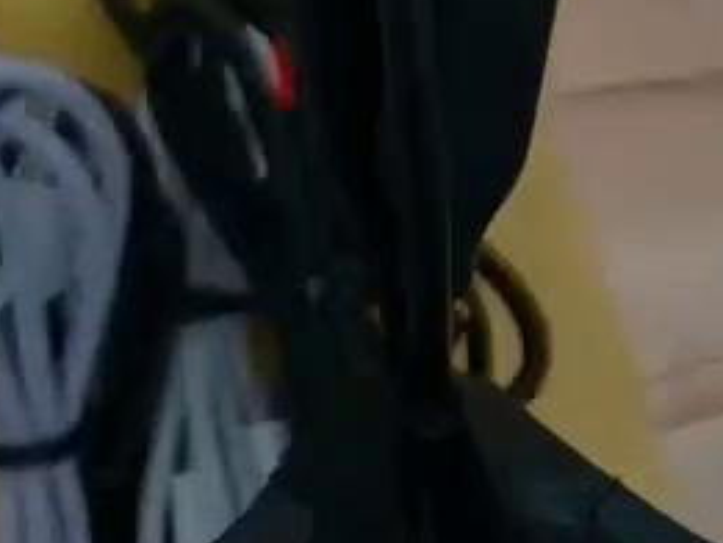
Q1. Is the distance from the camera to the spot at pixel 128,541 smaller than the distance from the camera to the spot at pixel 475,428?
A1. no

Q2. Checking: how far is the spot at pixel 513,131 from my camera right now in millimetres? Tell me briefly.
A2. The depth is 107 mm.

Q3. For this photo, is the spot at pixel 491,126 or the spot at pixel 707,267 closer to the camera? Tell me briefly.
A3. That would be the spot at pixel 491,126.

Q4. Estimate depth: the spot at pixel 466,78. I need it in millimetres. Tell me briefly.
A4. Roughly 102 mm from the viewpoint.

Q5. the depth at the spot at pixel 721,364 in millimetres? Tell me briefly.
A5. 260 mm or so.

